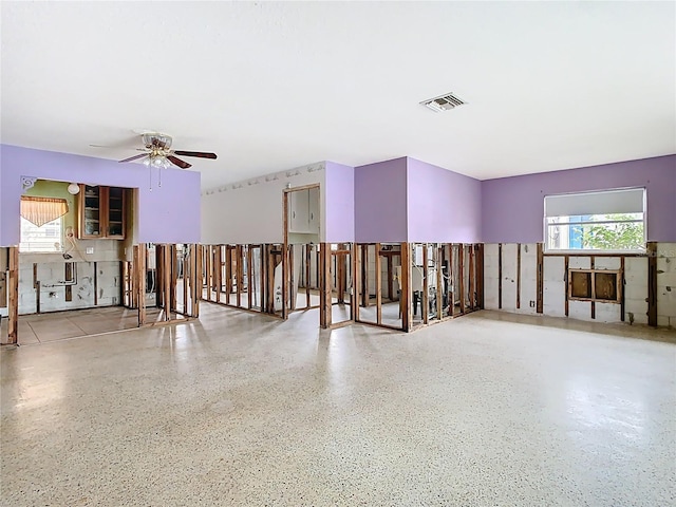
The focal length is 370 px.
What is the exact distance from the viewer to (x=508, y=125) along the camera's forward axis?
3.98m

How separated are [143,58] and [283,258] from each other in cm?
400

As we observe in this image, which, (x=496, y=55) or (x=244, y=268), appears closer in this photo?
(x=496, y=55)

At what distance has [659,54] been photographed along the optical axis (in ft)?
8.18

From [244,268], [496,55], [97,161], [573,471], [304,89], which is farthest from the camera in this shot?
[244,268]

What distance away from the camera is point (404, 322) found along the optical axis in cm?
543

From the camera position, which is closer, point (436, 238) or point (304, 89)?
point (304, 89)

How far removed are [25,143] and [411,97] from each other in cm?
458

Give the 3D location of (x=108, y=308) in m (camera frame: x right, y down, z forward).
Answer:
(-4.56, 1.10, 7.39)

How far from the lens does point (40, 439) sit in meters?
2.44

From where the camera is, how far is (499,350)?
4.46 m

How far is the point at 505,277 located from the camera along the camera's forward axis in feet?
23.2

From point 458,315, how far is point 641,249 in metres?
2.91

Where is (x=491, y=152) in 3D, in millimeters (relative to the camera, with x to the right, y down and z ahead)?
(2126, -1396, 5156)

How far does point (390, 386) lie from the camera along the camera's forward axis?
3.34 meters

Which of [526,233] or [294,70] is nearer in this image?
[294,70]

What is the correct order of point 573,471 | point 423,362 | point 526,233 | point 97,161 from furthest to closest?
point 526,233 > point 97,161 > point 423,362 > point 573,471

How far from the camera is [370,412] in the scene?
9.27 feet

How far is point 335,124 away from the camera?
392 cm

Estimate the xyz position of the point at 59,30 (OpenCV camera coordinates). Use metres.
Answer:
(-1.63, -1.31, 2.19)

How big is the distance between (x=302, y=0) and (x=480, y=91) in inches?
70.4

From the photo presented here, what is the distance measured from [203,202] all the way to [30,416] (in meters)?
6.39

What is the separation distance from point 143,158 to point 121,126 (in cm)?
111
